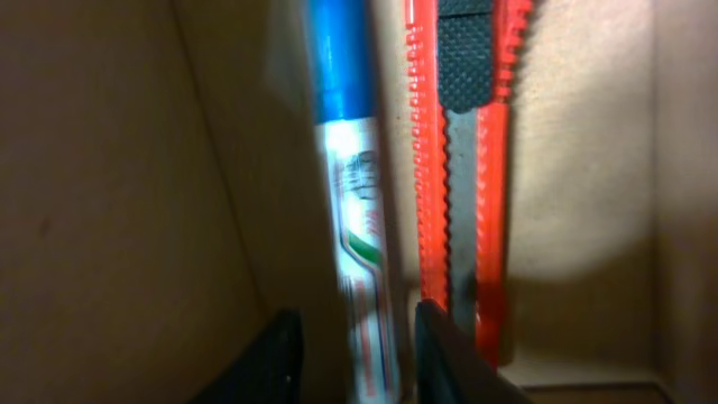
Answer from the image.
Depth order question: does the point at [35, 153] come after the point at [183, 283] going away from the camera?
no

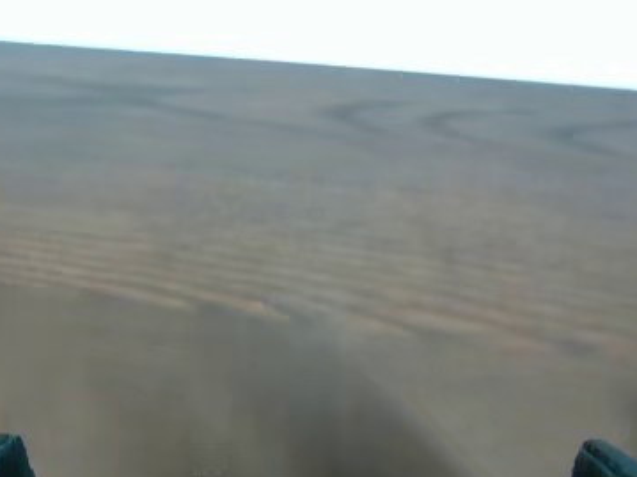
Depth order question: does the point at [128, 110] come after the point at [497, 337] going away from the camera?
yes

